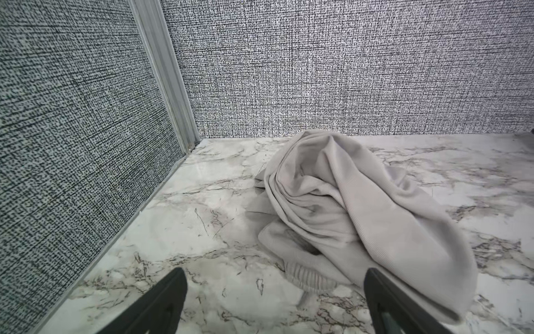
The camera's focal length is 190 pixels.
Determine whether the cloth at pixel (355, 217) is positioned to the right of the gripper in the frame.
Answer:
Yes
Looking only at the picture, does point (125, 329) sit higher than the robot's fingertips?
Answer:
No
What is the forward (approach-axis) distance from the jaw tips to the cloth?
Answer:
61 mm
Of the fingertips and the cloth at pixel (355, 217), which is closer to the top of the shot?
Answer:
The cloth at pixel (355, 217)
